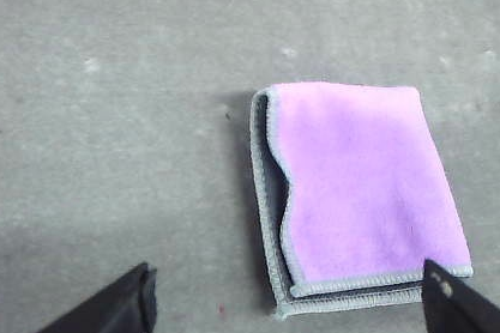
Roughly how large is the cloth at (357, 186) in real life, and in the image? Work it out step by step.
Physical span ≈ 12.6 cm
Edge pixels: (342, 84), (375, 303)
Span in the image = √((375 - 342)² + (303 - 84)²) = 221 px
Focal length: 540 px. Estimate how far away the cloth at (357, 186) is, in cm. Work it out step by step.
Depth = focal length × physical span / span in the image = 540 × 12.6 / 221 = 30.8 cm
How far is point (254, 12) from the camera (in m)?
0.370
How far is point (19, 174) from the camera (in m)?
0.270
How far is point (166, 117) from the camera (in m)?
0.312
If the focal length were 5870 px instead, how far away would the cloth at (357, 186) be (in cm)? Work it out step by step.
Depth = focal length × physical span / span in the image = 5870 × 12.6 / 221 = 334.7 cm
